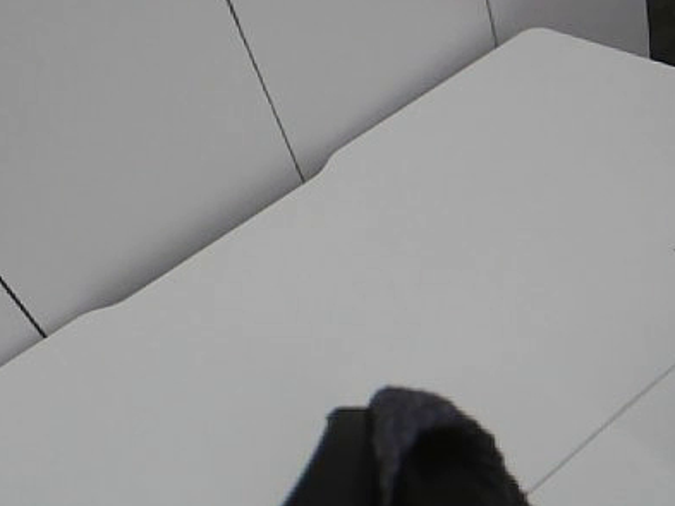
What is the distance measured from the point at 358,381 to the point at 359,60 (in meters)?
0.55

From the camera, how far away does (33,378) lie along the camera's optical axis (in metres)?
1.04

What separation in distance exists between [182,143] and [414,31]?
0.40 metres

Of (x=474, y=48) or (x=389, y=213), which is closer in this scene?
(x=389, y=213)

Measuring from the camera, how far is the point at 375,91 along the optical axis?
50.04 inches

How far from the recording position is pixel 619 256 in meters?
0.89

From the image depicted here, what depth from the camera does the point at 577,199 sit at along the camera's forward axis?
3.221ft

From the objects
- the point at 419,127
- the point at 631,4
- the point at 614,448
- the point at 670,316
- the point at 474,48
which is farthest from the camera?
the point at 631,4

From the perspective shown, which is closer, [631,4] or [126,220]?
[126,220]

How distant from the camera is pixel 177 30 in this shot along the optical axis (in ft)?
3.46

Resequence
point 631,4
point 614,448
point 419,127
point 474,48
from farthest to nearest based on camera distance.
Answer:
point 631,4 → point 474,48 → point 419,127 → point 614,448

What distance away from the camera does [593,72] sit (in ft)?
3.85

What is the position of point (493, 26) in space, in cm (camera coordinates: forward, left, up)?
(136.6, -25.4, 36.8)

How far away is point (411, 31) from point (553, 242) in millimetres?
477

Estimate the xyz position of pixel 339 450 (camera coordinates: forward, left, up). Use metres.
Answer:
(0.102, 0.000, -0.024)

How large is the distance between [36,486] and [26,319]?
262 millimetres

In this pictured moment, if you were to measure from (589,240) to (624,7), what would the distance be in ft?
2.63

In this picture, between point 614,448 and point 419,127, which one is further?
point 419,127

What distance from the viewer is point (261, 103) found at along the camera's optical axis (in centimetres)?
116.6

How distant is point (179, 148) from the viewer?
112.2cm

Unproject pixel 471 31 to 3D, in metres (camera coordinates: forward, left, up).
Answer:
(1.339, -0.213, 0.353)

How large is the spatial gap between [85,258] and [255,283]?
0.23 metres

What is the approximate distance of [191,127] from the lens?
3.672ft
